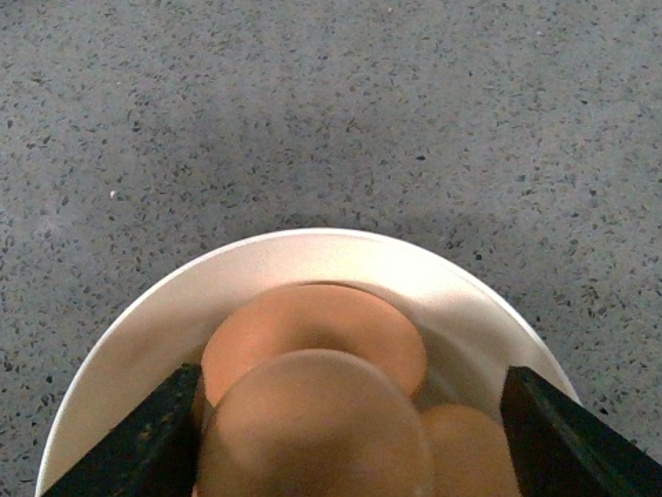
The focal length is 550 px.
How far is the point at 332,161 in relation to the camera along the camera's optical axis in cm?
20.0

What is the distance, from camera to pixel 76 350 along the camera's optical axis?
6.60 inches

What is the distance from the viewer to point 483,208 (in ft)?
0.629

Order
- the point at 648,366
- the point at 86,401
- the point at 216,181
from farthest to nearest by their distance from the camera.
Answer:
1. the point at 216,181
2. the point at 648,366
3. the point at 86,401

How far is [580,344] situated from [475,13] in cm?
14.3

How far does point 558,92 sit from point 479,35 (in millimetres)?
40

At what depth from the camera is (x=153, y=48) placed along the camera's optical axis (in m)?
0.223

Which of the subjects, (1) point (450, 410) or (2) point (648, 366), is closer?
(1) point (450, 410)

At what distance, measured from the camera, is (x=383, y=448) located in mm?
83

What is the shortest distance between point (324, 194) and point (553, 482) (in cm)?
12.8

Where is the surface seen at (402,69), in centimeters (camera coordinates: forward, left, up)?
(21.9, -2.8, 7.1)

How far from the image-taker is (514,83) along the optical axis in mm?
217

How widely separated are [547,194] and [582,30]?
8.3 cm

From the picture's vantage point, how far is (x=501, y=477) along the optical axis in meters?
0.114

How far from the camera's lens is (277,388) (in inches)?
3.40

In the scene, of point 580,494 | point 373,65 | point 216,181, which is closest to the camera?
point 580,494

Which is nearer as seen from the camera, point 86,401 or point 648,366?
point 86,401

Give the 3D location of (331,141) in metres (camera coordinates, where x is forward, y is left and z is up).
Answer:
(0.204, 0.000, 0.040)

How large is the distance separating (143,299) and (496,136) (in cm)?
14.3

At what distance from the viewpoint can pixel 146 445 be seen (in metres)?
0.073

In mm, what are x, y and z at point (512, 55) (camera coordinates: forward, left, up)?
(223, -72, 77)

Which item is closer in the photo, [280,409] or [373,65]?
[280,409]
